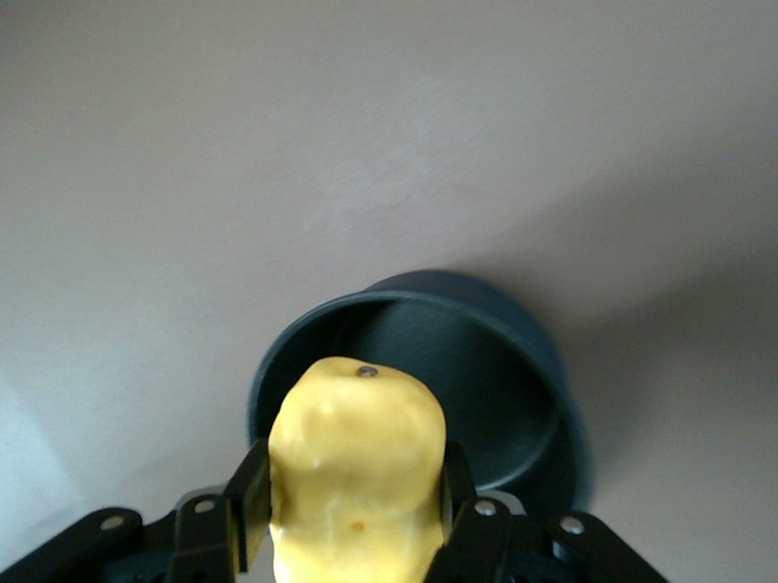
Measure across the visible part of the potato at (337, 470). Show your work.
True size: about 5.1 cm
Opposite edges: (271, 472), (442, 468)
Apparent size = sqrt((442 - 271)^2 + (472 - 468)^2) = 171 px
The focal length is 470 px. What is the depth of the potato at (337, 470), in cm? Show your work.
Depth = focal length * true size / apparent size = 470 * 5.1 / 171 = 14.0 cm
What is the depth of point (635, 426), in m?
0.271
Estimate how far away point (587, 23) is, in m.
0.233
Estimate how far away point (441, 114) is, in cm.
26.4
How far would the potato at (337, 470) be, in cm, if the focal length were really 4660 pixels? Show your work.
Depth = focal length * true size / apparent size = 4660 * 5.1 / 171 = 139.0 cm
